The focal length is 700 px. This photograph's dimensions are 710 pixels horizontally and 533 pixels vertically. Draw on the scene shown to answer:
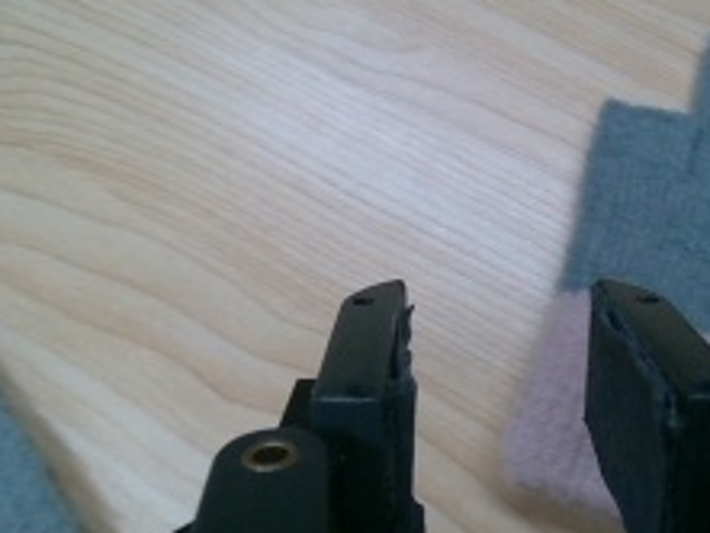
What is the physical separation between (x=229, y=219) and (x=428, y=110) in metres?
0.071

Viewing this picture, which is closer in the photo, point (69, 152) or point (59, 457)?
point (59, 457)

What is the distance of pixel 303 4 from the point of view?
0.248m

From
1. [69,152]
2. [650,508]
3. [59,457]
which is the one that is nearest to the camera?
[650,508]

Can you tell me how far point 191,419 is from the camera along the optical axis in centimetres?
20.2

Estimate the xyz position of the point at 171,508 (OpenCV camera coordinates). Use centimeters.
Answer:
(-4.9, 6.6, 19.4)

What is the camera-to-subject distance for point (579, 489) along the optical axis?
0.169m

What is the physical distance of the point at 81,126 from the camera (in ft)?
0.807

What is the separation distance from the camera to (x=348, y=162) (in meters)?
0.222

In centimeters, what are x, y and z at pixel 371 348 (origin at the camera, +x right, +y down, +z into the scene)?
(0.2, 1.0, 8.4)

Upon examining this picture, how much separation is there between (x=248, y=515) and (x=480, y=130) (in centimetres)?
17.6

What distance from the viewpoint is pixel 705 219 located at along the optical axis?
184 millimetres

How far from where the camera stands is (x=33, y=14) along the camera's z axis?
0.880ft

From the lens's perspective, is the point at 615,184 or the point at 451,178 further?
the point at 451,178

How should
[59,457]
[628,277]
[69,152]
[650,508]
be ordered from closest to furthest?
[650,508]
[628,277]
[59,457]
[69,152]

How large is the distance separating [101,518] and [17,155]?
0.124 meters

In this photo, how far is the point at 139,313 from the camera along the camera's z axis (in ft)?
0.711

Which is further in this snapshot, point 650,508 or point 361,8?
point 361,8

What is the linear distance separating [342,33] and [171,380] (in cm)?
12.6

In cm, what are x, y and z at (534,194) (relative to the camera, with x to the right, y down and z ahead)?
(5.4, -2.2, 20.6)

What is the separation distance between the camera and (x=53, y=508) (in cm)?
19.6

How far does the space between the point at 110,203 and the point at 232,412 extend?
81mm
